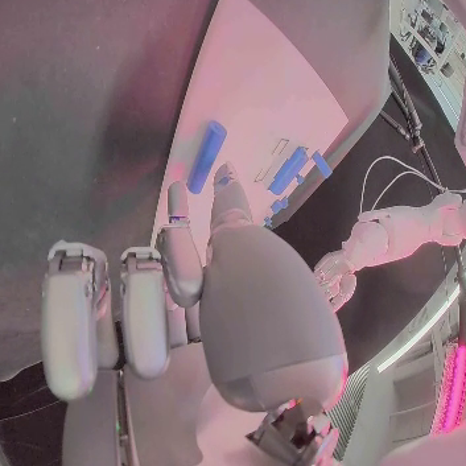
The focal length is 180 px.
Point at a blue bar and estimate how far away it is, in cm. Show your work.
Position in the image: (205, 157)
Opposite edges: (194, 193), (218, 124)
Apparent size = sqrt((218 - 194)**2 + (193 - 124)**2) = 73 px
Actual size ~ 4.9 cm
Depth = focal length * actual size / apparent size = 180 * 4.9 / 73 = 12.1 cm
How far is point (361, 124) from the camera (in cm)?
40.6
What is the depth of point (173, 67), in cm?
7.6
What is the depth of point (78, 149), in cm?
7.3
